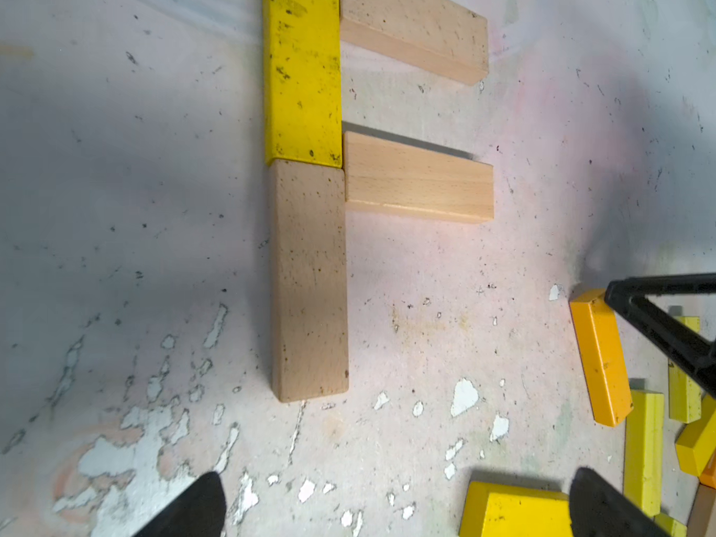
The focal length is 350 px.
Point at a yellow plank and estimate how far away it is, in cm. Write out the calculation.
Position in the image: (594, 321)
Edges: (588, 291), (617, 425)
Size in the image = sqrt((617 - 588)**2 + (425 - 291)**2) = 137 px
Actual size ~ 9.2 cm
Distance = focal length * actual size / size in the image = 350 * 9.2 / 137 = 23.5 cm
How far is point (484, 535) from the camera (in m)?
0.185
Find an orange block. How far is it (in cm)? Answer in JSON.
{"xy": [713, 476], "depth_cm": 34.2}
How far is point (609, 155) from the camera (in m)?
0.284
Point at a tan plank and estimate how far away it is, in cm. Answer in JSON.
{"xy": [399, 20], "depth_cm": 16.6}
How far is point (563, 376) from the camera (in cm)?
24.5
